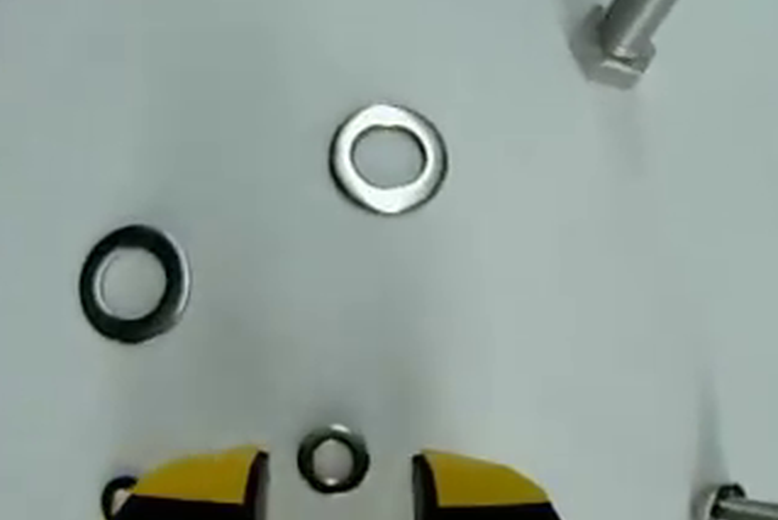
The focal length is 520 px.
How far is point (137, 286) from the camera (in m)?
0.14
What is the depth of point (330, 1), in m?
0.17
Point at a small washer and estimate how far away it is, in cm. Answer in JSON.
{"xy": [389, 201], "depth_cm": 14.8}
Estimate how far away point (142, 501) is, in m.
0.08
